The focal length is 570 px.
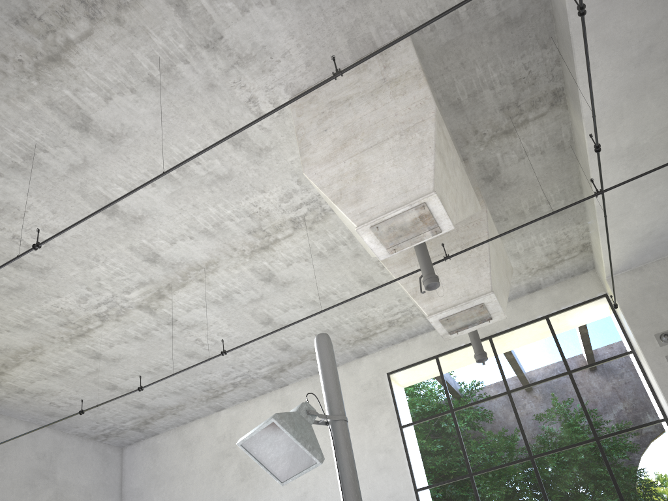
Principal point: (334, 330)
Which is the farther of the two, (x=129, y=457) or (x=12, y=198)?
(x=129, y=457)

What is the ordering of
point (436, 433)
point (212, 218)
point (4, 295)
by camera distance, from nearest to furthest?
point (212, 218) → point (4, 295) → point (436, 433)

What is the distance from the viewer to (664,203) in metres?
11.2

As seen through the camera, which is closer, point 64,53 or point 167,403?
point 64,53

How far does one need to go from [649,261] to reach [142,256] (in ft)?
36.3

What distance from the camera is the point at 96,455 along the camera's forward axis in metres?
18.3

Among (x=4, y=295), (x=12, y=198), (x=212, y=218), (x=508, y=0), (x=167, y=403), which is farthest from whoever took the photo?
(x=167, y=403)

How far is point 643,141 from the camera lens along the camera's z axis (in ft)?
31.4

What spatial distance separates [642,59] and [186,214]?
24.8ft

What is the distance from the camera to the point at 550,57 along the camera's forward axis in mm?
8726

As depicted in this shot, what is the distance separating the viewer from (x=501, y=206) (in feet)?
38.1

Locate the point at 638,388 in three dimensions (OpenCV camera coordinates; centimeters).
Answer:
(1622, 311, 3054)

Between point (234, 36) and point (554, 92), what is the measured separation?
17.1 feet

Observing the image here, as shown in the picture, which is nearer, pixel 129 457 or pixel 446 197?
pixel 446 197

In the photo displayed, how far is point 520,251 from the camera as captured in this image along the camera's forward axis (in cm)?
1316

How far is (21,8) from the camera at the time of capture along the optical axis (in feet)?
22.5

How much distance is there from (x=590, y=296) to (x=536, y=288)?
4.26 ft

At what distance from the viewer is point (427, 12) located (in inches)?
305

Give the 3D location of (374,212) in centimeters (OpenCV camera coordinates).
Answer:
(49, -143, 699)

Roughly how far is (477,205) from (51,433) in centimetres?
1432

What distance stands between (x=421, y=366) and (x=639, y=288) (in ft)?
55.1

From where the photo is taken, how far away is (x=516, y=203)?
11.6 metres

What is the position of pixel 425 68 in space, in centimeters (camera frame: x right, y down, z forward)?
(136, -389, 852)
